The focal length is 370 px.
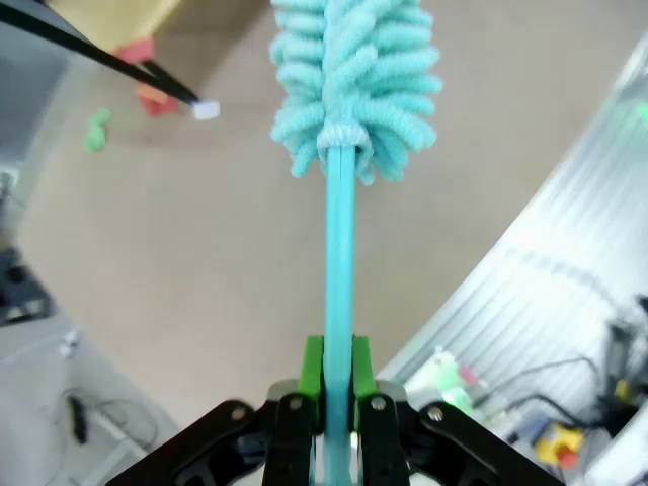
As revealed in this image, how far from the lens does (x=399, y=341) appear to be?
443mm

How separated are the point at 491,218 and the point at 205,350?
40.9 cm

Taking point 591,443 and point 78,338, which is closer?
point 591,443

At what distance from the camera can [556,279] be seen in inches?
21.51

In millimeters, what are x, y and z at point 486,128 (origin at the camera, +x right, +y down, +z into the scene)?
(188, -144, 393)

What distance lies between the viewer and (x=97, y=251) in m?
0.467

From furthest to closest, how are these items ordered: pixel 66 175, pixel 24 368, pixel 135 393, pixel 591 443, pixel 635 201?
pixel 24 368
pixel 135 393
pixel 591 443
pixel 635 201
pixel 66 175

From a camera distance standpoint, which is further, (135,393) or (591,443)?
(135,393)

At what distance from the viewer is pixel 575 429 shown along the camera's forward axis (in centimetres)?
55.9

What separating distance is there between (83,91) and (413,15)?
1.765 feet

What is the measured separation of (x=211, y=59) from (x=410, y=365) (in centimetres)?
55.8

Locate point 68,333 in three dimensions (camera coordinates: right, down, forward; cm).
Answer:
(-137.1, 44.3, 156.3)

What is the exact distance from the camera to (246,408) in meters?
0.101

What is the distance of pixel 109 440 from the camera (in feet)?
5.401

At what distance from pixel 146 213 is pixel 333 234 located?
0.416 m

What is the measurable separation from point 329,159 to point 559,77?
43.7 centimetres

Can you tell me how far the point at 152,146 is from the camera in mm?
436

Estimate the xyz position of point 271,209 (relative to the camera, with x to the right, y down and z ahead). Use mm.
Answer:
(-67, -48, 433)

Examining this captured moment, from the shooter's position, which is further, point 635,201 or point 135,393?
point 135,393

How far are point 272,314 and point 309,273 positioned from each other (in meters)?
0.071

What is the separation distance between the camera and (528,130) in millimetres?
387

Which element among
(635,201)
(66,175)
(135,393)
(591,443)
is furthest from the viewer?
(135,393)

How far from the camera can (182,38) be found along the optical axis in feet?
1.353
